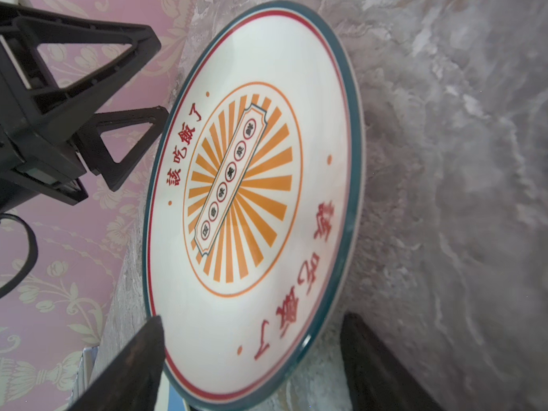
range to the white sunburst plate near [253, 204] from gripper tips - 2.6 inches.
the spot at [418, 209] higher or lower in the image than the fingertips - Higher.
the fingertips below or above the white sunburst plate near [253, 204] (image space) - Below.
